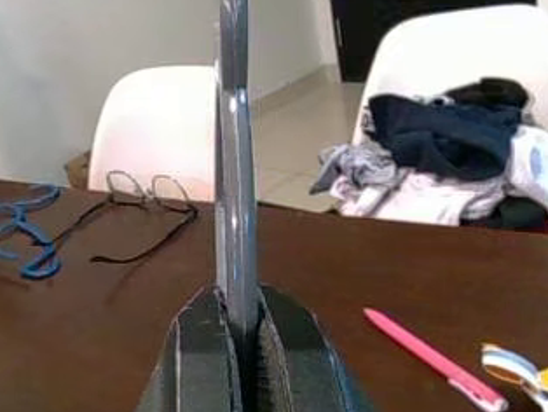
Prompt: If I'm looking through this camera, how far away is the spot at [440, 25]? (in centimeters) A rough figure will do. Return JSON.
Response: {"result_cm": 115}

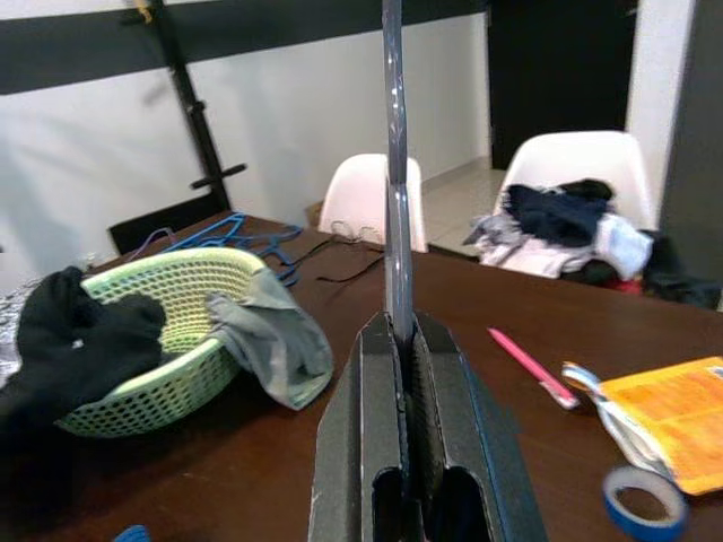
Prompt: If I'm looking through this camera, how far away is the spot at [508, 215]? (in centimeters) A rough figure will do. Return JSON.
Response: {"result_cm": 101}

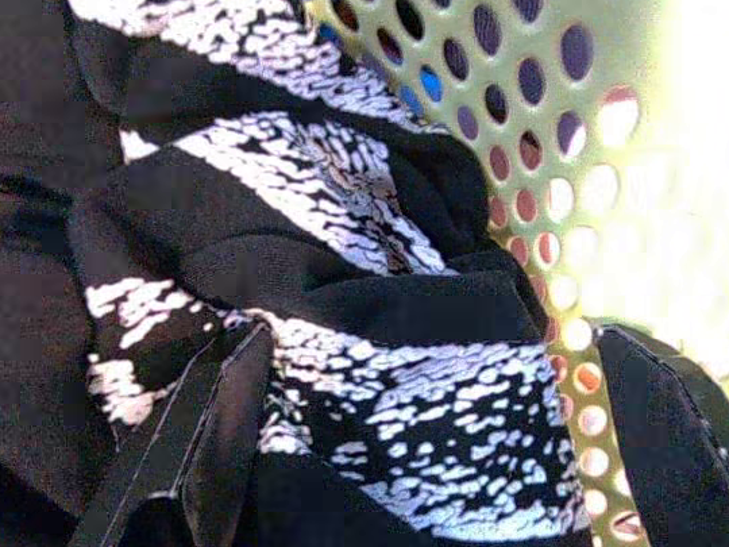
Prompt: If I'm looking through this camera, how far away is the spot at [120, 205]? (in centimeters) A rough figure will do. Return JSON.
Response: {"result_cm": 10}

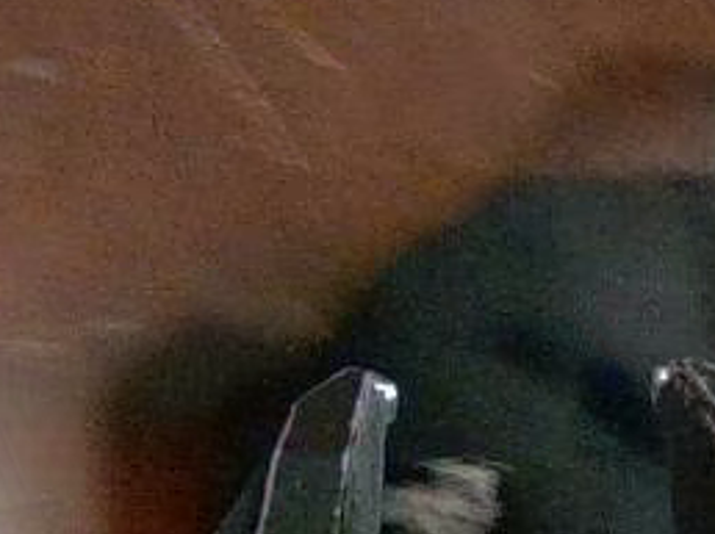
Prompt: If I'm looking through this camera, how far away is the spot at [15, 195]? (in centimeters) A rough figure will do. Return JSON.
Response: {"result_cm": 13}

